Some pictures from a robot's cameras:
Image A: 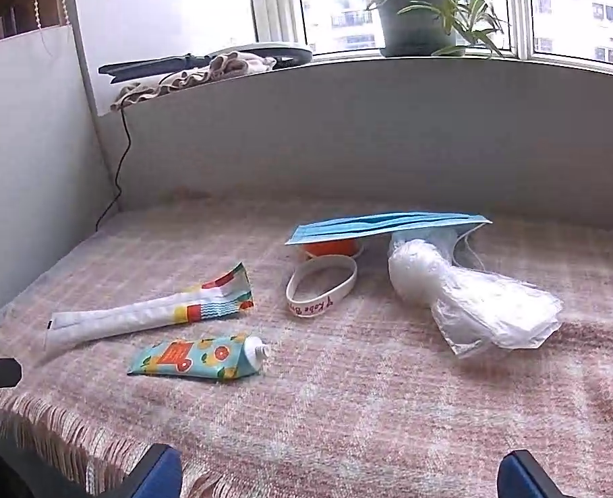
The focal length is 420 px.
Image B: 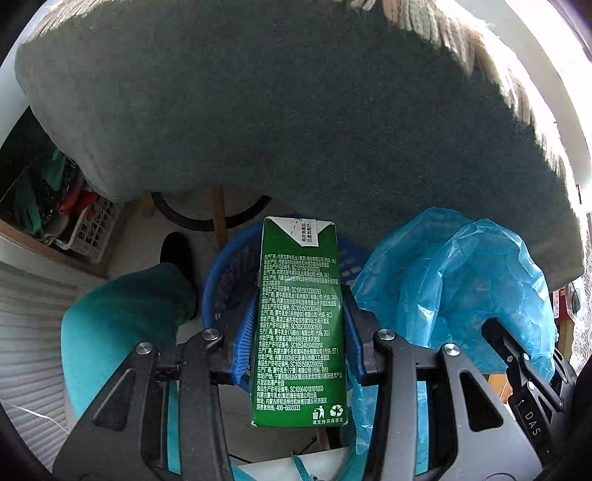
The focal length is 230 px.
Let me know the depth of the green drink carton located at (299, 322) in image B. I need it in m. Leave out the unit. 0.093
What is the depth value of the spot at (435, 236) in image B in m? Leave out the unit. 0.112
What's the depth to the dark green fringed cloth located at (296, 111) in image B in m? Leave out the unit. 0.107
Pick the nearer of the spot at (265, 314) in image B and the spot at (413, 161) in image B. spot at (265, 314) in image B
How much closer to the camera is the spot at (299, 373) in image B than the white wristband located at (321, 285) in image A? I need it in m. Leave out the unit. 0.264
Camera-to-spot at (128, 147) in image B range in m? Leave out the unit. 0.141
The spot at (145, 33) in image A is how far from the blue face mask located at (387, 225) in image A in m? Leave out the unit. 0.711
